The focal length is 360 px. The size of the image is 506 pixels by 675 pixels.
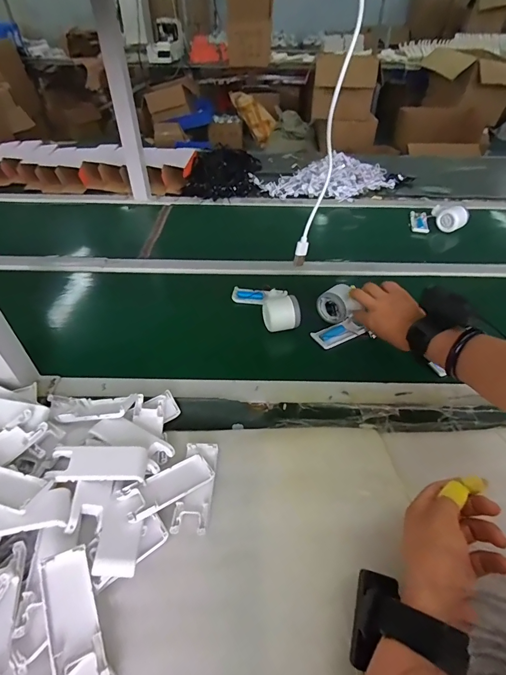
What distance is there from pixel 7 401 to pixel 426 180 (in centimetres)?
171.2

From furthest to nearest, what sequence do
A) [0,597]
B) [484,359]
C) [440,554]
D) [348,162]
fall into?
[348,162]
[484,359]
[0,597]
[440,554]

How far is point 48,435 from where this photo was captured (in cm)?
44.9

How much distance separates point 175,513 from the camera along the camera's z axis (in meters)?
0.40

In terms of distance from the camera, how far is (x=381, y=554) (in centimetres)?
36.2

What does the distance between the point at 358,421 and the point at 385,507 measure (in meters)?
0.12

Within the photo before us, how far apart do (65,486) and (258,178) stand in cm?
101.8

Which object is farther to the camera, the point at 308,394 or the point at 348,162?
the point at 348,162

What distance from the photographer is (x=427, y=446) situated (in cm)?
47.1

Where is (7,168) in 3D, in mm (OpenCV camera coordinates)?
(-744, -514, 1104)

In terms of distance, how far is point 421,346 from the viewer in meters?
0.50

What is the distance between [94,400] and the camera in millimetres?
495

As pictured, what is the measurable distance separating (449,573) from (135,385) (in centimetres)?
44.2

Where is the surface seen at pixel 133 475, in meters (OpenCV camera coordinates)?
(-0.131, 0.150, 0.397)

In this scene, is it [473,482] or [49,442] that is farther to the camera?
[49,442]

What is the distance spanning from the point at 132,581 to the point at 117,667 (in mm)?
62

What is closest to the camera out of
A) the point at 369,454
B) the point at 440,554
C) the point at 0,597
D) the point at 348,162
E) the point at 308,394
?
the point at 440,554

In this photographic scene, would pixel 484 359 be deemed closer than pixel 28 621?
No

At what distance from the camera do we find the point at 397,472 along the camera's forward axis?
0.44m

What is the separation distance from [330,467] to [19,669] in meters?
0.34

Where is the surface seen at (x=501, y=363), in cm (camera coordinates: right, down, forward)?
(26.6, 2.8, 38.9)

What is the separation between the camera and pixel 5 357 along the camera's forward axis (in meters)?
0.48

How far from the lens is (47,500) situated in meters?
0.37
